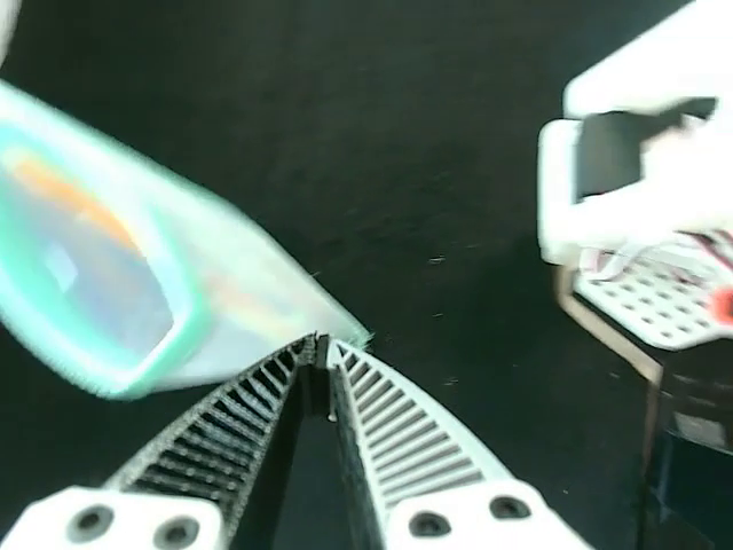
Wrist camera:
Operator: Which is farther out, the surface at (606, 495) or the surface at (363, 234)?
A: the surface at (363, 234) B: the surface at (606, 495)
Robot: A
Operator: Where along the depth axis is the surface at (533, 259), counting from the camera?
A: 12.6 inches B: 6.5 inches
Robot: A
Operator: How far is the surface at (95, 44) from where the picture was taken?
A: 64.0 inches B: 121.3 inches C: 33.8 inches D: 17.9 inches
Robot: D
Operator: Which object has the greater depth, the surface at (433, 147) or the surface at (225, 476)?
A: the surface at (225, 476) B: the surface at (433, 147)
Robot: B
Operator: From the camera's point of view, is the surface at (397, 213) more than 30 inches away?
A: No B: Yes
Robot: A
Operator: What is the Euclidean distance between the surface at (606, 495) and the surface at (397, 213)?
A: 14.4 inches B: 25.2 inches C: 8.2 inches
Robot: C
